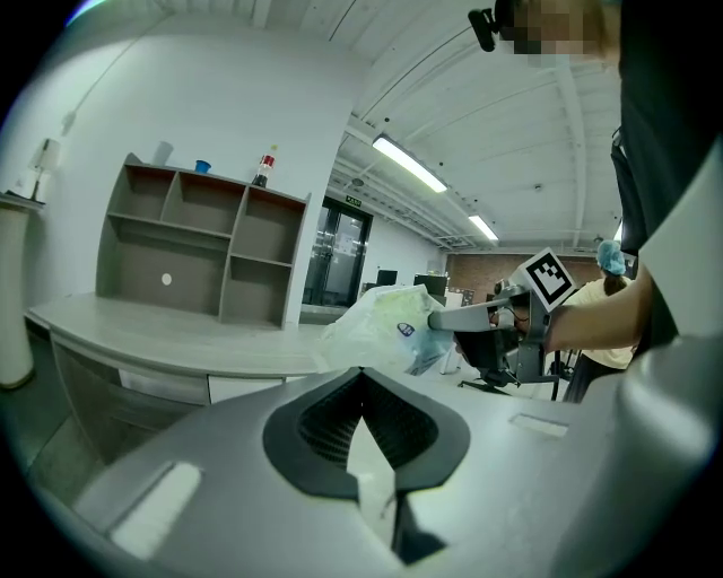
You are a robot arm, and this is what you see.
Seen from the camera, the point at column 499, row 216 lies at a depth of 275.7 cm.
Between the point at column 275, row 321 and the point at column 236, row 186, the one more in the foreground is the point at column 236, row 186.
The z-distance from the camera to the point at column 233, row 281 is 65.3 cm.
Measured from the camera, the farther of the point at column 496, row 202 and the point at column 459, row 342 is the point at column 496, row 202.
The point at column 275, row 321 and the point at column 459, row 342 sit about 77.7 cm from each other.
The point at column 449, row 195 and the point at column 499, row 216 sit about 134.6 cm from each other.
